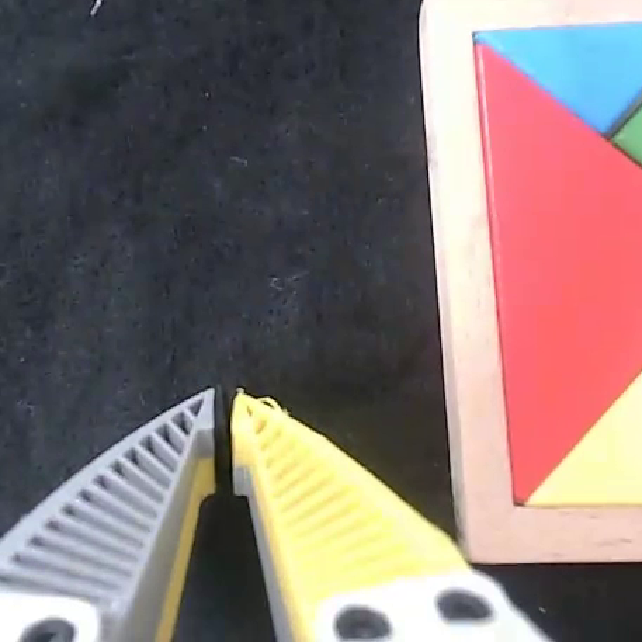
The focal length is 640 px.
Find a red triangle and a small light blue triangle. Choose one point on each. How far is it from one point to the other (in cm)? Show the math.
Red triangle: at (604, 261), depth ≈ 13.0 cm
Small light blue triangle: at (599, 66), depth ≈ 13.6 cm
Gap in the image plane ≈ 4.2 cm
Depth gap = 13.6 - 13.0 = 0.6 cm
Straight-line distance = √(gap in the image plane² + depth gap²) = √(4.2² + 0.6²) = 4.2 cm
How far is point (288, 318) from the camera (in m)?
0.137
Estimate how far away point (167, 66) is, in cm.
14.6
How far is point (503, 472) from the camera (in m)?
0.126
